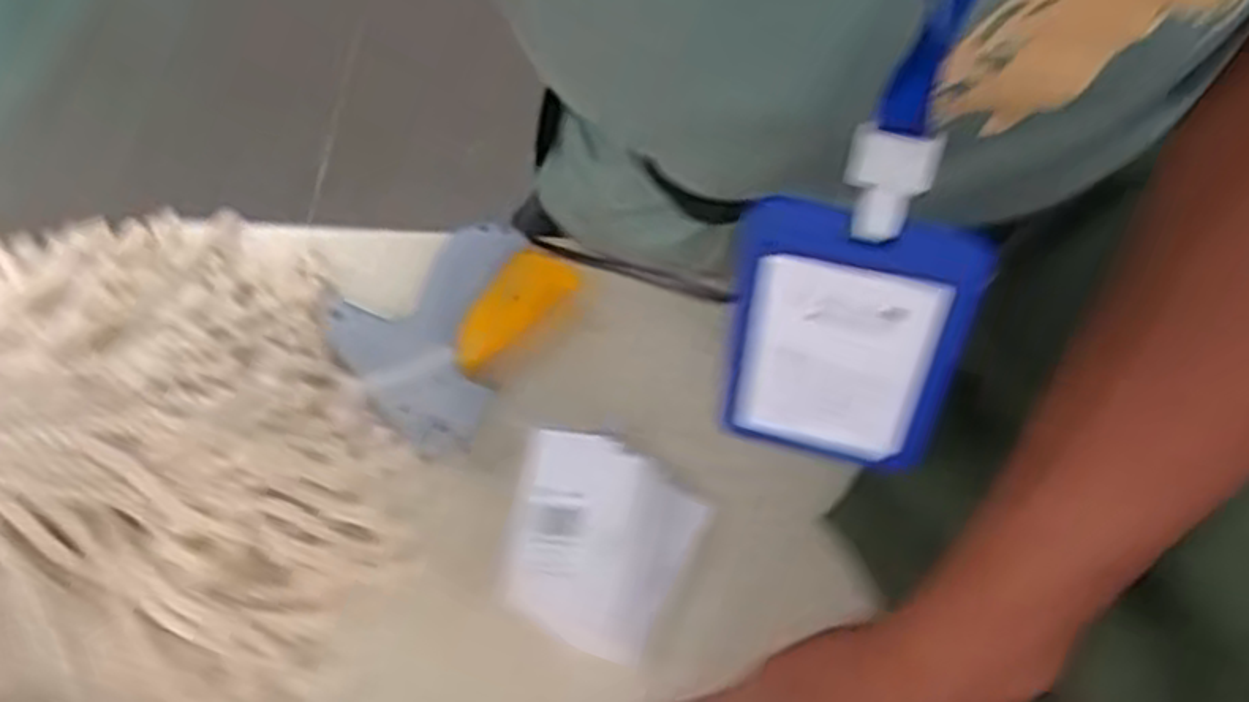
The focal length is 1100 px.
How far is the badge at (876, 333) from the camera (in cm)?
34.1
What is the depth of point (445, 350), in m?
0.512
